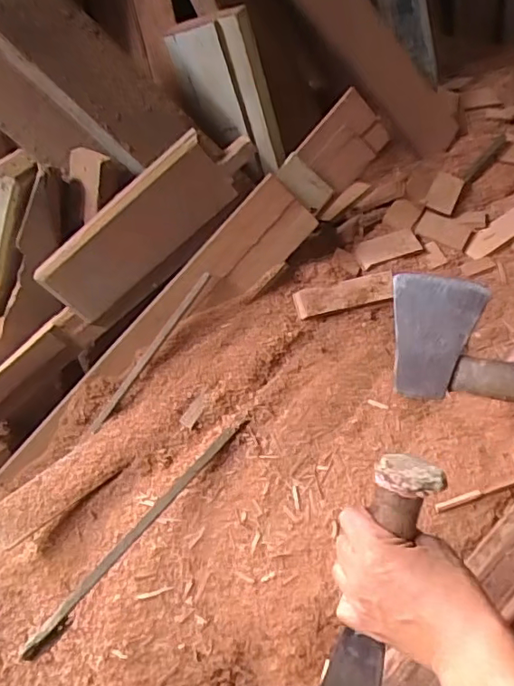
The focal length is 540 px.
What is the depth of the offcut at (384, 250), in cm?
88.1
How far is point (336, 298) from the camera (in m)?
0.83
